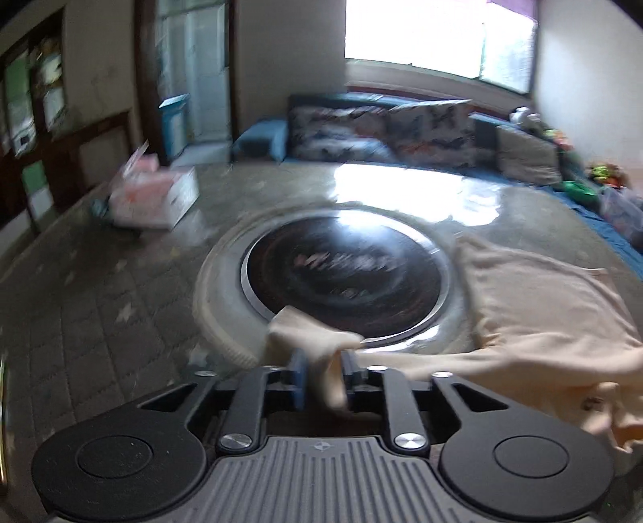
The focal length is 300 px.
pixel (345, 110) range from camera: 66.1 in.
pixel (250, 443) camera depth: 2.4 in.
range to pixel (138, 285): 11.3 in.
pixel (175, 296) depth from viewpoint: 10.9 in.
